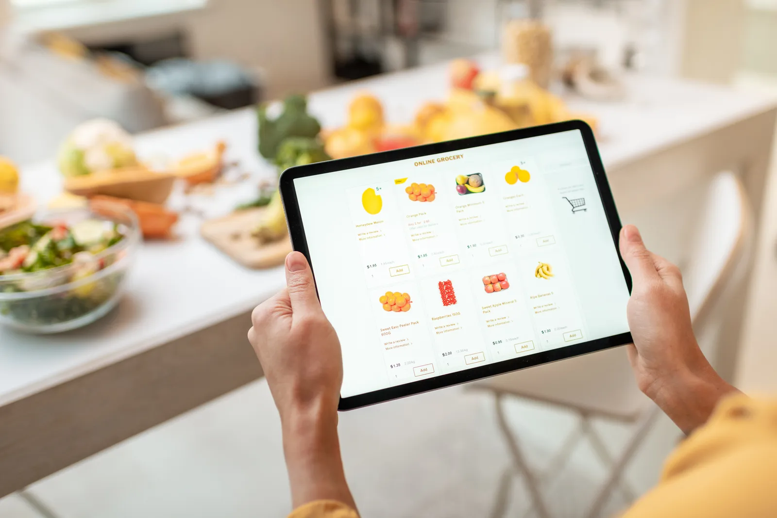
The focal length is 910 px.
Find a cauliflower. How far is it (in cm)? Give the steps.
Pixel: (95, 148)
Endpoints: (58, 156), (131, 140)
Span in pixels = sqrt((131 - 58)**2 + (156 - 140)**2) = 75 px
Physical span ~ 14.9 cm
Distance from the camera = focal length * physical span / span in pixels = 910 * 14.9 / 75 = 180.8 cm
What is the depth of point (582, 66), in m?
2.456
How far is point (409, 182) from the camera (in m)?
1.360
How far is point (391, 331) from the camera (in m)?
1.321
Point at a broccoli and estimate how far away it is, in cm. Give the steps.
Pixel: (285, 125)
Endpoints: (259, 142), (306, 111)
Span in pixels = sqrt((306 - 259)**2 + (142 - 111)**2) = 56 px
Physical span ~ 12.5 cm
Distance from the camera = focal length * physical span / span in pixels = 910 * 12.5 / 56 = 203.1 cm
